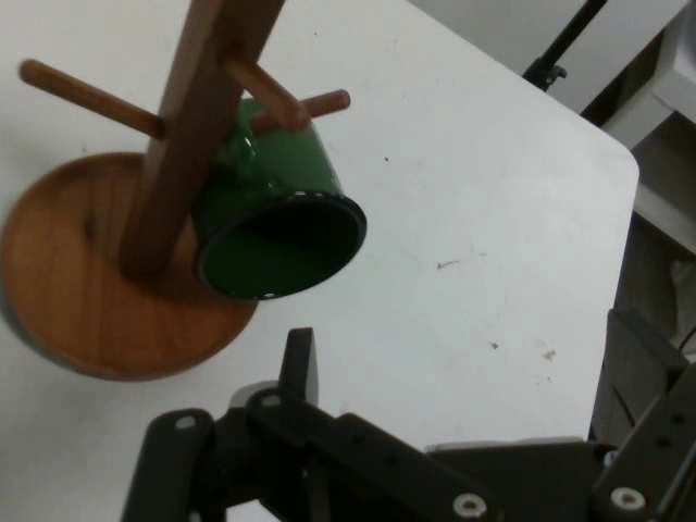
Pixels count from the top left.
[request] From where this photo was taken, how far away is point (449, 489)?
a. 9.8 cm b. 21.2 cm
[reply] a.
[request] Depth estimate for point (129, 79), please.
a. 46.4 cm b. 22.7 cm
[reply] a.
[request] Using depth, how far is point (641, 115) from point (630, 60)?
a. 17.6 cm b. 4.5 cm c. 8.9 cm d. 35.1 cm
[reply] a.
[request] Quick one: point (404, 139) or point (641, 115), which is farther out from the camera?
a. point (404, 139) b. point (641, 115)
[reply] b.
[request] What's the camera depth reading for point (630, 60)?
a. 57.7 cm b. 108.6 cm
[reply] b.
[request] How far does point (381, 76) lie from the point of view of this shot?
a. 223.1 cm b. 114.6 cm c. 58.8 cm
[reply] c.
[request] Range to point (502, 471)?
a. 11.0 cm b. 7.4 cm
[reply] a.
